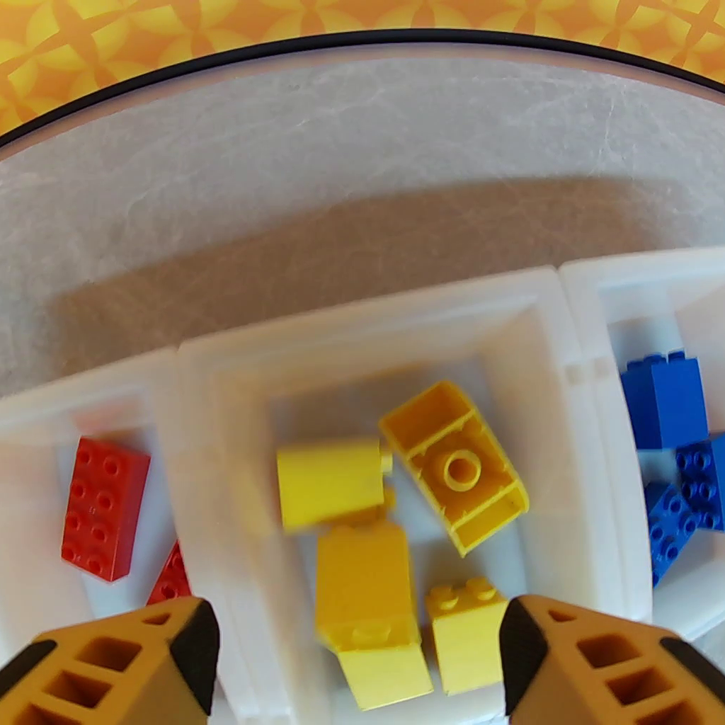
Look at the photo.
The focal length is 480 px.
Answer left or right: which side of the red lego @ (108, 474) is the hand on in the photo?

Right.

Assuming the fingertips can cover 5cm in a straight line, is the yellow lego @ (438, 434) too far for them to reach?

Yes.

in the image, relative to the yellow brick @ (335, 479), is the red lego @ (108, 474) left or right?

Left.

